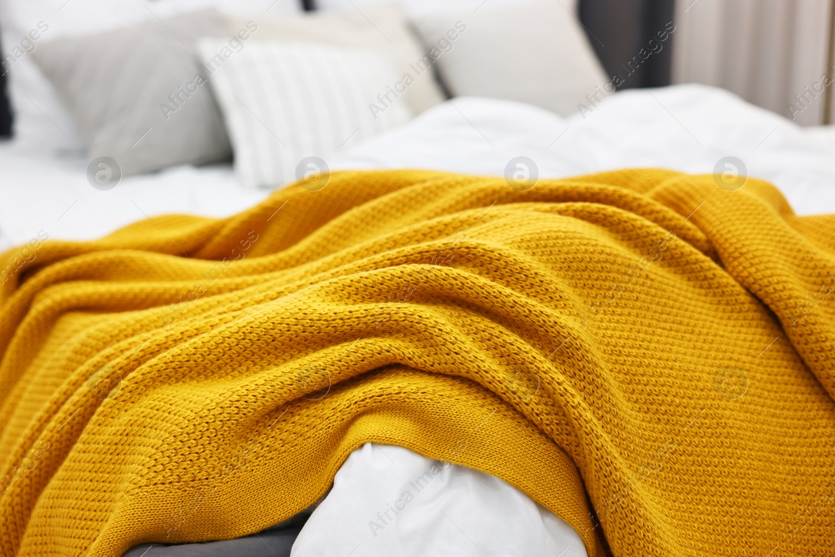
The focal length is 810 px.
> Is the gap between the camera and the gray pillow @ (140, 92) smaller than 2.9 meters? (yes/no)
Yes
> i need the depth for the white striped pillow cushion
The depth is 1.8 meters.
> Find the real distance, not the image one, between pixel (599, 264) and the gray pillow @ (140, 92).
roughly 1.2 meters
